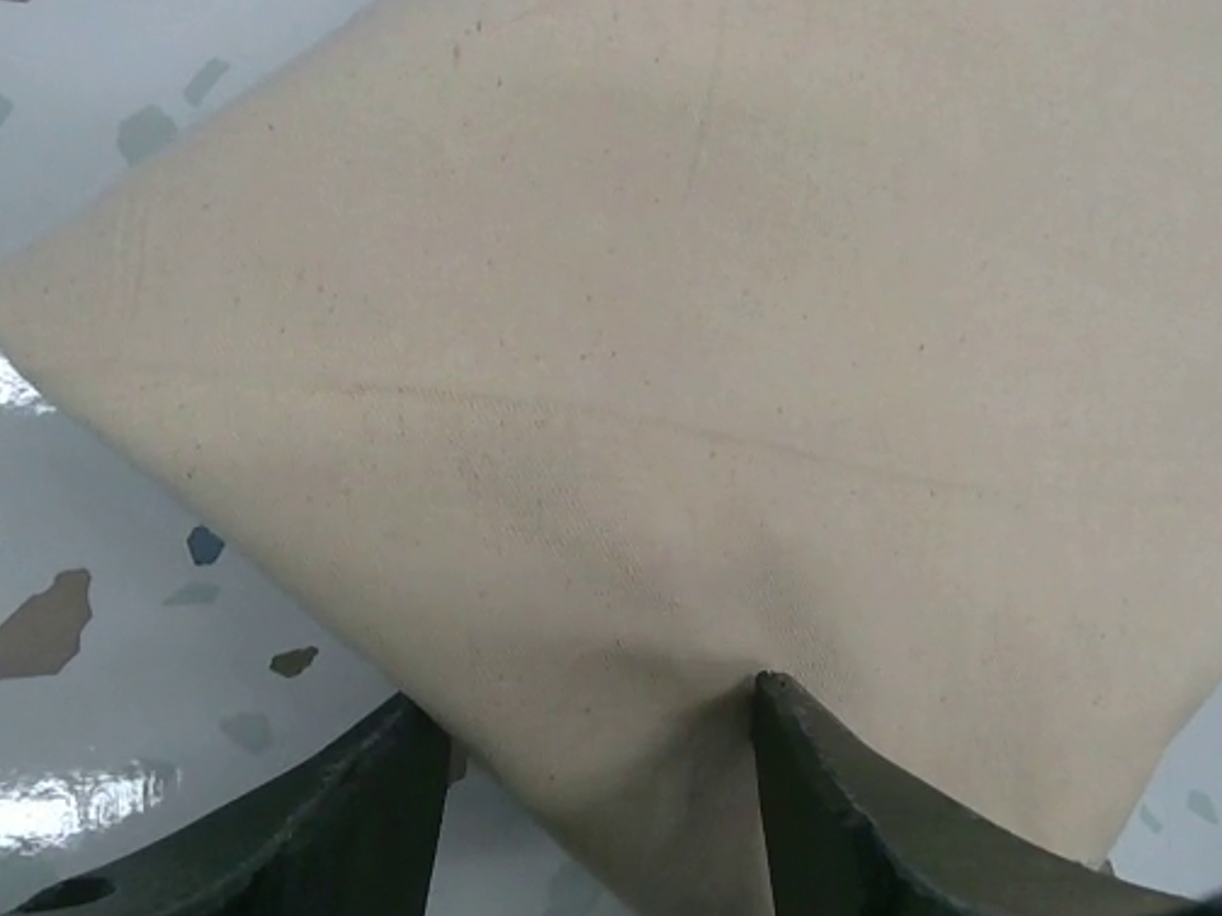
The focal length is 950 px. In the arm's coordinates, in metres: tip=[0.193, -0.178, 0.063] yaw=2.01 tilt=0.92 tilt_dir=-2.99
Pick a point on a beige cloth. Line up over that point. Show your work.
Beige cloth: at (902, 326)
Going straight down, the gripper lands at: (604, 691)
Offset right in the picture ≈ 0.048 m
Offset up in the picture ≈ 0.060 m
Picture right, in the arm's axes = (cos(yaw), sin(yaw)) = (cos(2.01), sin(2.01)) = (-0.425, 0.905)
Picture up, in the arm's axes = (-sin(yaw), cos(yaw)) = (-0.905, -0.425)
Move = offset right × picture right + offset up × picture up = 0.048 × (-0.425, 0.905) + 0.060 × (-0.905, -0.425) = (-0.075, 0.018) m
New position = tip + move = (0.193, -0.178) + (-0.075, 0.018) = (0.118, -0.160) m
Distance to move = √((-0.075)² + 0.018²) = 0.077 m
Lined up before the move (within 0.02 m)? 0.077 ≥ 0.02, so no
